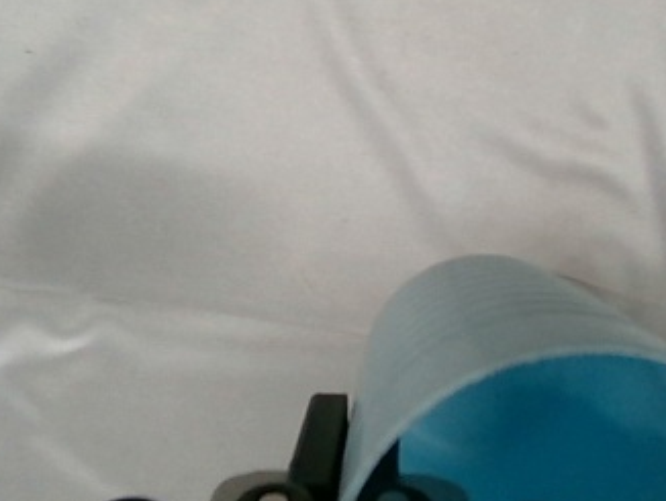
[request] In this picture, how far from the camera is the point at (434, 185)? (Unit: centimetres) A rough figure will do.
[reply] 42 cm.
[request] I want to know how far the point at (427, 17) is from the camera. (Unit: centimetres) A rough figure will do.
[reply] 39 cm.
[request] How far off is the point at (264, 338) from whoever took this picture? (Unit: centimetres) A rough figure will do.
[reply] 43 cm.
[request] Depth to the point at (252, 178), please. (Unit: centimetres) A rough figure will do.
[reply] 41 cm.
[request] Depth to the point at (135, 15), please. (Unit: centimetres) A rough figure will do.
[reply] 39 cm.
